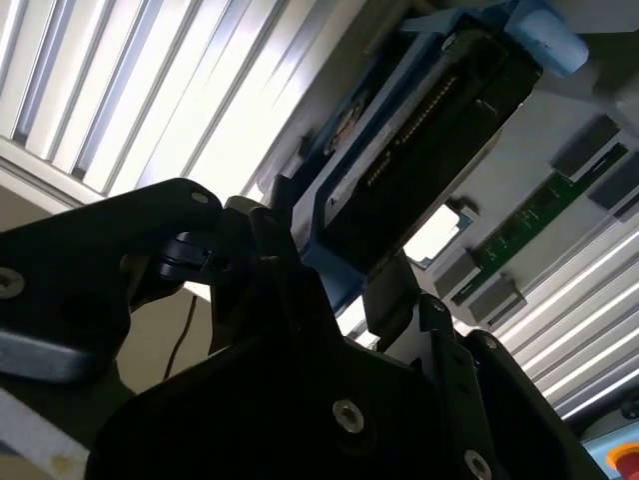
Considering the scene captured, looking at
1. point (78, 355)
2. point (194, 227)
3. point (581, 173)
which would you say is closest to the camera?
point (78, 355)

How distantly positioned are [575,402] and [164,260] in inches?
15.99

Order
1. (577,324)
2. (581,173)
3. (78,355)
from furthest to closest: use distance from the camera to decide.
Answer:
(577,324) > (581,173) > (78,355)

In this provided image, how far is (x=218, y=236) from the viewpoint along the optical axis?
0.332 feet

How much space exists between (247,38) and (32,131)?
0.16 metres

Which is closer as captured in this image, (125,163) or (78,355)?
(78,355)

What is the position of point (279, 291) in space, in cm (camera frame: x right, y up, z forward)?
(-0.9, -1.1, 8.5)

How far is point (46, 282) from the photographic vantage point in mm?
66

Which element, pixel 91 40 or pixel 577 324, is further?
pixel 577 324

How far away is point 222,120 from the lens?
0.25 m

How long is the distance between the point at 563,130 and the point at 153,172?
0.26 metres

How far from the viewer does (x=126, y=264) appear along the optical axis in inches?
3.21

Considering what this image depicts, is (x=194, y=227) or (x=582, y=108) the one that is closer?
(x=194, y=227)

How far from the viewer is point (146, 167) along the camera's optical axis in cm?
26.5

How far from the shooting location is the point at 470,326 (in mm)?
307

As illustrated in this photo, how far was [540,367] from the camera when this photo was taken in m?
0.34

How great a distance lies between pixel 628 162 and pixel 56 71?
0.35 m

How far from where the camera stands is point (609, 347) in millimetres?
328

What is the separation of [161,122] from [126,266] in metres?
0.20

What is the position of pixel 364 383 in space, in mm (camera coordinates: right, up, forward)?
(9, -27, 73)

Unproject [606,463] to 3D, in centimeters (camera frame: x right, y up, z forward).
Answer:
(24.2, -18.9, 33.0)

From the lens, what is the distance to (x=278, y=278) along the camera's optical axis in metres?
0.09

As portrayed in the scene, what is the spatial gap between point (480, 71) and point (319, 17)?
0.519 ft
